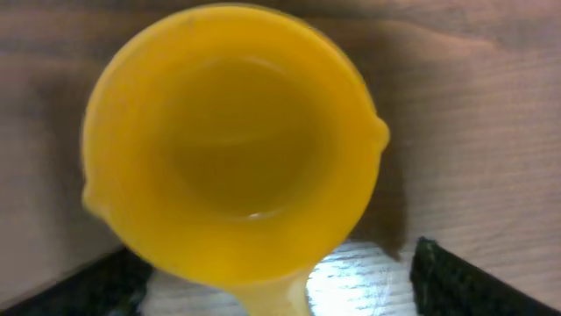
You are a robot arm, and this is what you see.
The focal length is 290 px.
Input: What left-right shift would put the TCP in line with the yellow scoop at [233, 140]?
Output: Left by 1.5 centimetres.
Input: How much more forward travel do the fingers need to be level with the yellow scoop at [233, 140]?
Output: 1.5 centimetres.
